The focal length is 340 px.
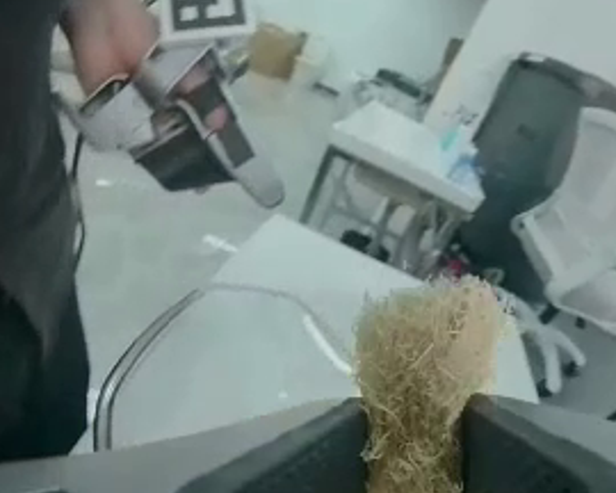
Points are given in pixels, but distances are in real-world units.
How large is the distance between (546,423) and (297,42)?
530.1 cm

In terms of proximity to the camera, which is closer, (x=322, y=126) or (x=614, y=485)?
(x=614, y=485)

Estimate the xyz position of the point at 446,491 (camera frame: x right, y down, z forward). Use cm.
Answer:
(4.1, 8.4, 9.7)

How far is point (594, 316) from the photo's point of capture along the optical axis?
2.563ft

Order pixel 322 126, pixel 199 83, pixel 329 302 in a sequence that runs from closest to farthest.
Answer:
pixel 199 83, pixel 329 302, pixel 322 126

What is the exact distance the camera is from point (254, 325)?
34.8 centimetres

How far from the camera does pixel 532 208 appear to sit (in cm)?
117.7

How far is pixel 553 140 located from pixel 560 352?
34.12 inches

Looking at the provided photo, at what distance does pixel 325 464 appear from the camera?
0.292 feet

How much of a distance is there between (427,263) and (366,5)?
481.4cm

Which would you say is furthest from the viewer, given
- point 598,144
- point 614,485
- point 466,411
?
point 598,144

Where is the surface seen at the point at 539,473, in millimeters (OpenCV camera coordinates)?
(49, 54, 59)

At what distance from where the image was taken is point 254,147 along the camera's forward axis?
25.9 centimetres

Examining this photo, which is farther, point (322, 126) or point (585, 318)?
point (322, 126)

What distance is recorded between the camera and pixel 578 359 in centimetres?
105.7

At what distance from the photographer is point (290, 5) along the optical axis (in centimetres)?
456.5

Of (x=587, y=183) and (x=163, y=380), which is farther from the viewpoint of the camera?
(x=587, y=183)

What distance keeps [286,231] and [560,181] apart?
3.827 feet

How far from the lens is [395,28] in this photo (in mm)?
4354

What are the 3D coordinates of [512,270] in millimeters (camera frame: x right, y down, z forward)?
(886, 119, 1339)

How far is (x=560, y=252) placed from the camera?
2.790ft

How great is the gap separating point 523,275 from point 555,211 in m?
0.414

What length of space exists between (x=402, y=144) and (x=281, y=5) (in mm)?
4806
